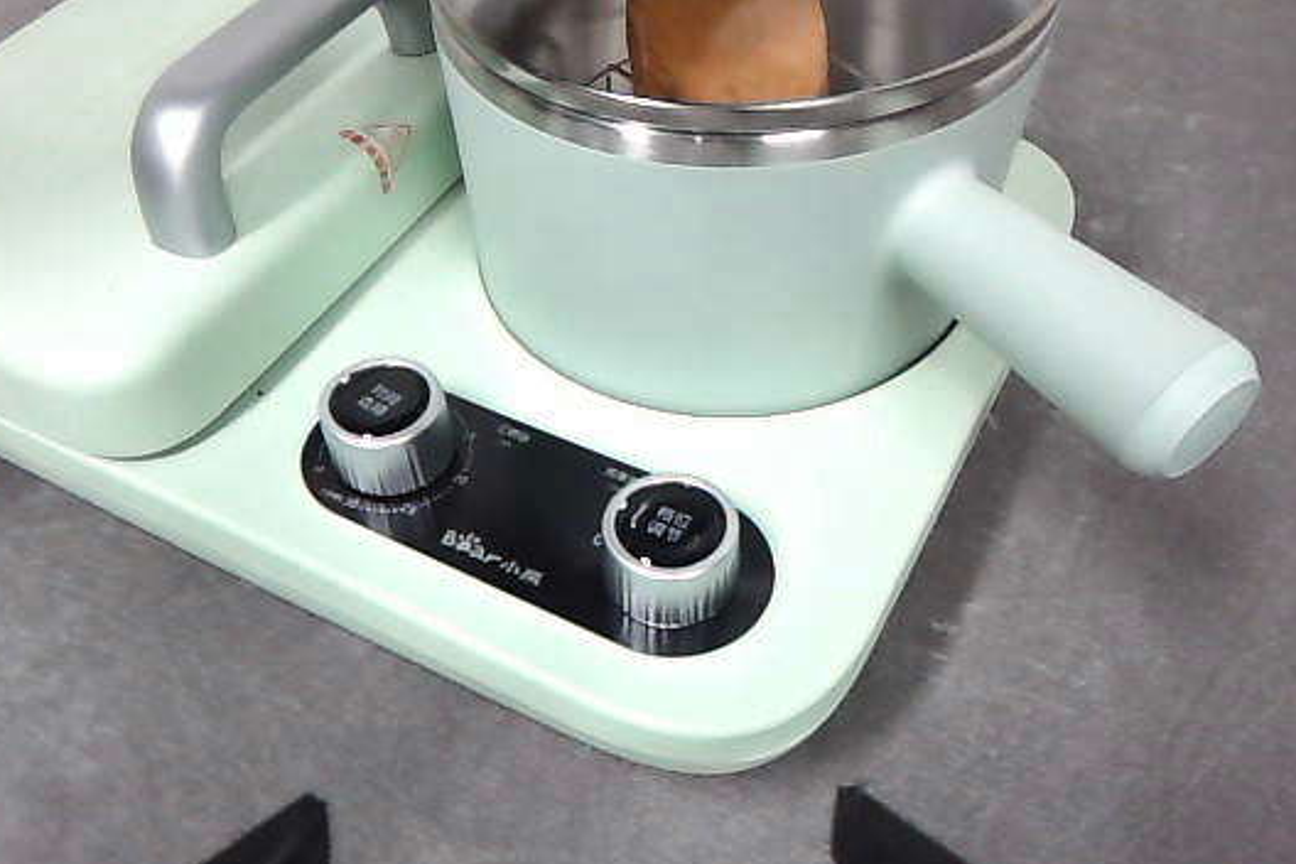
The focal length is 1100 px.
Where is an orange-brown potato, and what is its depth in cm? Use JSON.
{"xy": [715, 40], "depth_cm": 27.9}
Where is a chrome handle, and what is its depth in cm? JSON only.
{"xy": [202, 94], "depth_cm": 28.8}
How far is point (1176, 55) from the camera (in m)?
0.49
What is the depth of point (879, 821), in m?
0.11
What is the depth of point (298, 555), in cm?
28.7
